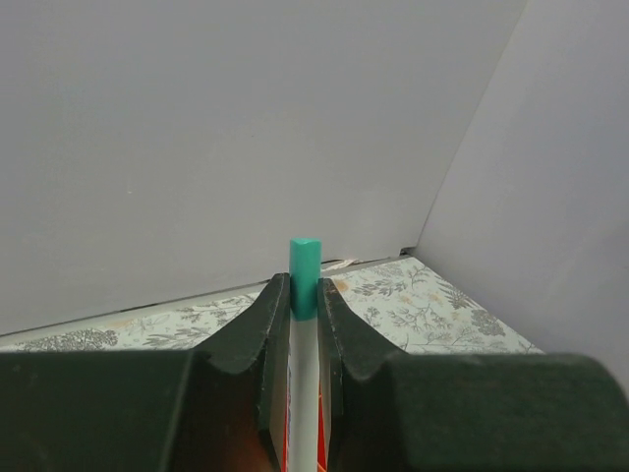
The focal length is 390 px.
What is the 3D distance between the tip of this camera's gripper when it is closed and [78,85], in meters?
0.288

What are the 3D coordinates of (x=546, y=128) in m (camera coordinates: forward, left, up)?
(0.569, -0.358, 0.166)

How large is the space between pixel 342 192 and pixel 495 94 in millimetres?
305

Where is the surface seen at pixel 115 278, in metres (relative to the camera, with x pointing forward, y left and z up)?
(0.426, 0.213, -0.044)

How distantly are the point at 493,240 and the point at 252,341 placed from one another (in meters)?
0.646

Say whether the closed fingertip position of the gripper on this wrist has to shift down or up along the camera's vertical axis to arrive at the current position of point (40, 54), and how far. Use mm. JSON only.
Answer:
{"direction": "up", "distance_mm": 158}

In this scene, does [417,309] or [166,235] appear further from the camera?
[417,309]

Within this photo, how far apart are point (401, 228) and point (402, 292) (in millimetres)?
157

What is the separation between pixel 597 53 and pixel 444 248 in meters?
0.361

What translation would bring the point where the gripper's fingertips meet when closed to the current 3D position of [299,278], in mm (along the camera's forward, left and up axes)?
(2, 2, 3)

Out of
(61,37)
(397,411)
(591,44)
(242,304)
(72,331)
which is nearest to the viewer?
(397,411)

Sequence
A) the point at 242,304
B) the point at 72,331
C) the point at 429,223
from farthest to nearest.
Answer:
the point at 429,223
the point at 242,304
the point at 72,331

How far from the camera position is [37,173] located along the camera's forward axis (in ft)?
1.082

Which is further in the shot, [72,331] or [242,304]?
[242,304]

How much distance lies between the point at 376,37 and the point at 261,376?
0.491m

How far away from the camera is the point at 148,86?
13.67 inches

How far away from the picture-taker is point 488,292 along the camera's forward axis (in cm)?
65.3

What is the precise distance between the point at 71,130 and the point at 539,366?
385mm

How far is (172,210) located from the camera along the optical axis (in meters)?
0.430

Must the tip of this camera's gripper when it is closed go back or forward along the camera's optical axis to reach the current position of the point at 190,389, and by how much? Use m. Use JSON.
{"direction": "back", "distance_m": 0.113}

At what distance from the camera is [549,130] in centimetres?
56.5

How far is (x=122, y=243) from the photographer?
1.351ft

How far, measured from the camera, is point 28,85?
0.295 meters

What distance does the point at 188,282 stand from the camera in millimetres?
491

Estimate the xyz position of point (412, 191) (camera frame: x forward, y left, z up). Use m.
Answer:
(0.675, -0.185, 0.085)

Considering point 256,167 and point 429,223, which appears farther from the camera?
point 429,223

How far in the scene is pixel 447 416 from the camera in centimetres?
3.0
